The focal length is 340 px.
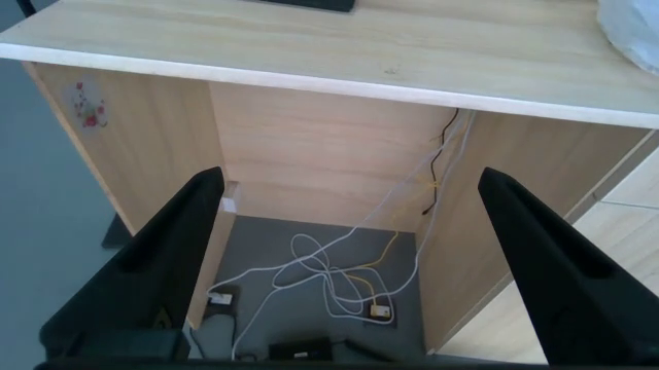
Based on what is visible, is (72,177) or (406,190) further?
(72,177)

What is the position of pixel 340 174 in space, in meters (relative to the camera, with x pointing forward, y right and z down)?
(1.149, 0.029, -0.058)

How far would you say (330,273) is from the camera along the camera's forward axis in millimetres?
1236

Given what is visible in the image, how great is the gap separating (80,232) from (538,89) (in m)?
1.502

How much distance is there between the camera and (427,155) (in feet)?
3.458

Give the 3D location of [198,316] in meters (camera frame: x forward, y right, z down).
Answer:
(1.080, -0.420, 0.391)

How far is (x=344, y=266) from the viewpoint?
1.256 meters

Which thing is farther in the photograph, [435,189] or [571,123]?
[435,189]

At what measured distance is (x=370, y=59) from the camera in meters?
0.410

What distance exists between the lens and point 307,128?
3.352ft

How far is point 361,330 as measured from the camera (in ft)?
3.712

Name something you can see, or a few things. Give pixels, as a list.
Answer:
- cables (330,278)

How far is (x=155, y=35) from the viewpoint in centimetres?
41.3

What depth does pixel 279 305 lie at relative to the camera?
3.806ft

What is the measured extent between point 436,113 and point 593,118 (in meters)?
0.582

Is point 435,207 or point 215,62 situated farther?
point 435,207

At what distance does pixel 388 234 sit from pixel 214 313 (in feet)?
2.244

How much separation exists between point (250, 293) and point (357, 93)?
97.5 centimetres
